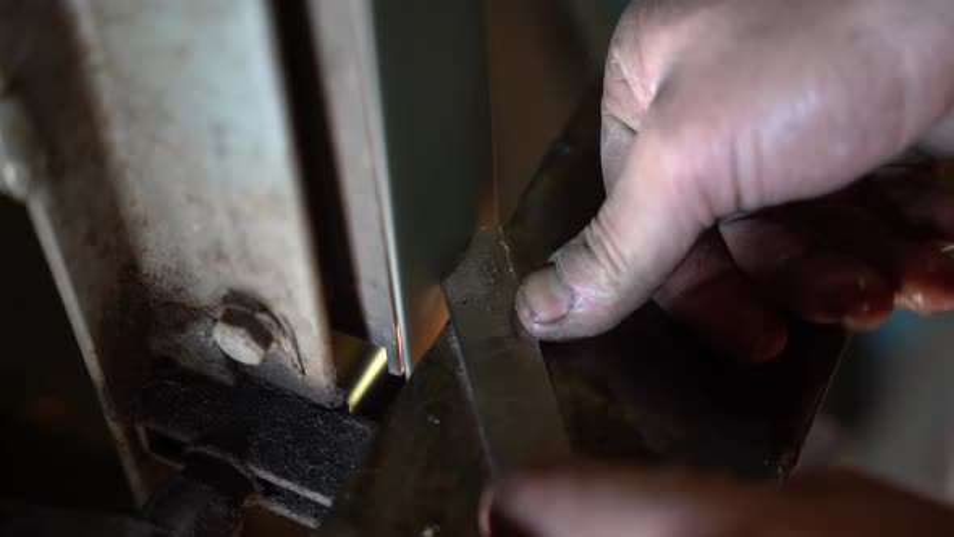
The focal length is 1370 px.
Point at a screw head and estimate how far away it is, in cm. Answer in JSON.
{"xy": [248, 330], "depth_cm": 38.2}
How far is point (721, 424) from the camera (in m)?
0.392
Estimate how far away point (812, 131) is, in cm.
39.4
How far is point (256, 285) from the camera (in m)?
0.382
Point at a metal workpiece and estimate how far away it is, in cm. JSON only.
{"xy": [502, 359], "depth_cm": 39.5}
